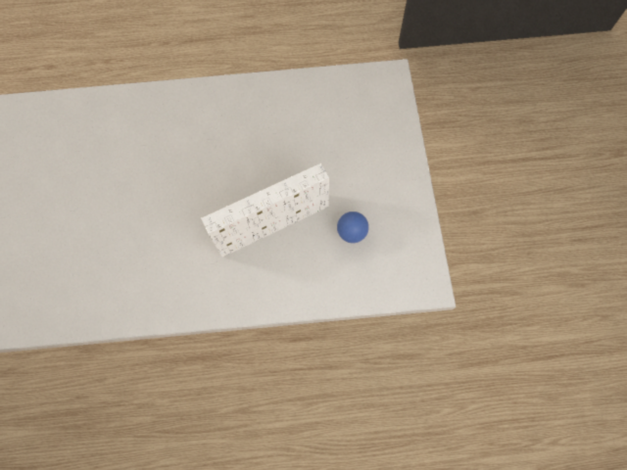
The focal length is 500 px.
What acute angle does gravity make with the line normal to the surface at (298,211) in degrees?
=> 90
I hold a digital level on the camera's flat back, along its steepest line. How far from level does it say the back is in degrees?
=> 21
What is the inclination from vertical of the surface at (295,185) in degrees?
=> 89
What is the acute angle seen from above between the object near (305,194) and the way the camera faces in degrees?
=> 66
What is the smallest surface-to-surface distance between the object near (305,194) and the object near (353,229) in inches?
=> 2
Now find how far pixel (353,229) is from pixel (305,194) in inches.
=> 5
